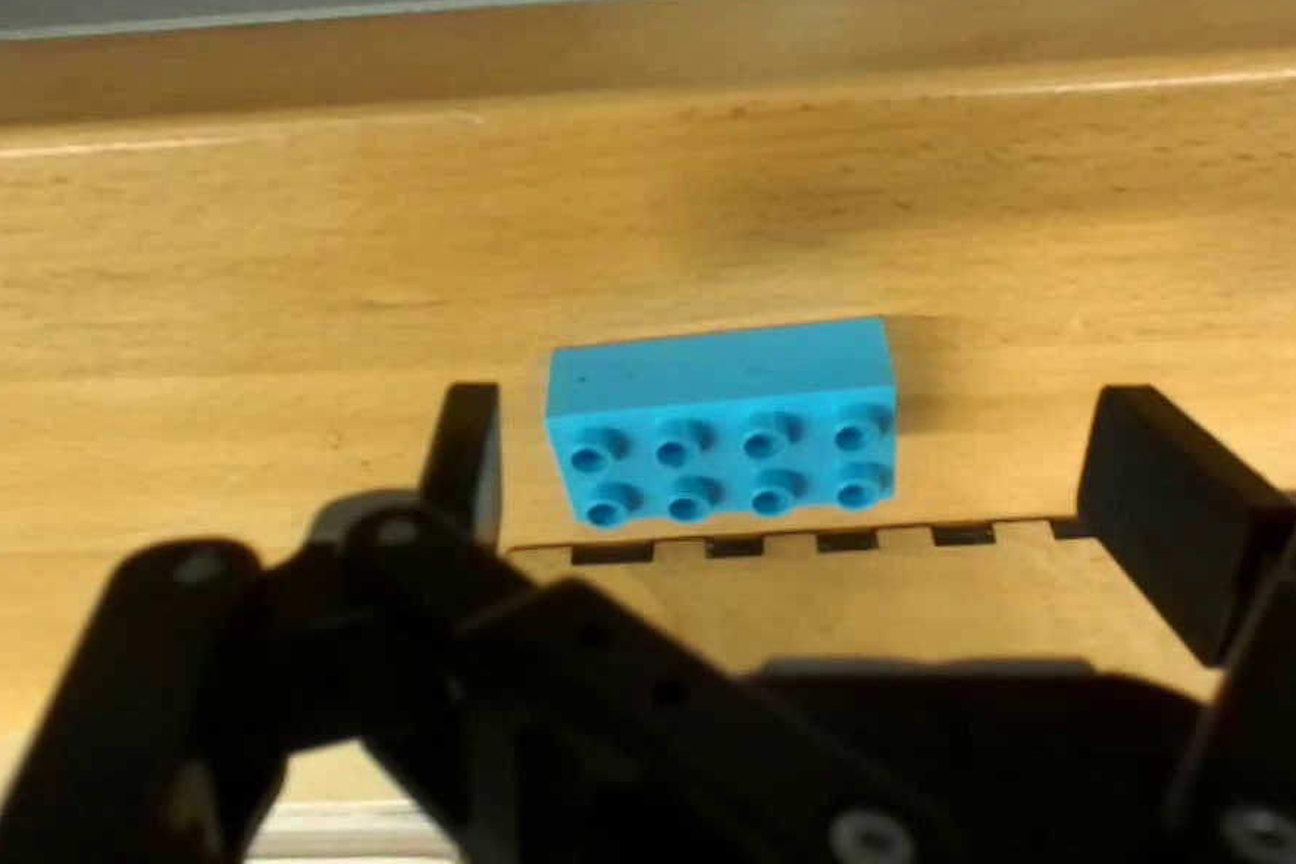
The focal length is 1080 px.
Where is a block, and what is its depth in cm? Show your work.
Pixel: (710, 423)
Opposite edges: (551, 442), (895, 410)
Size in pixels = √((895 - 551)² + (442 - 410)²) = 345 px
True size ≈ 6.3 cm
Distance from the camera = focal length · true size / size in pixels = 1080 · 6.3 / 345 = 19.7 cm
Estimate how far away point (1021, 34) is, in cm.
17.7
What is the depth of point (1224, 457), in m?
0.134
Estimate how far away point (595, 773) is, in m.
0.083
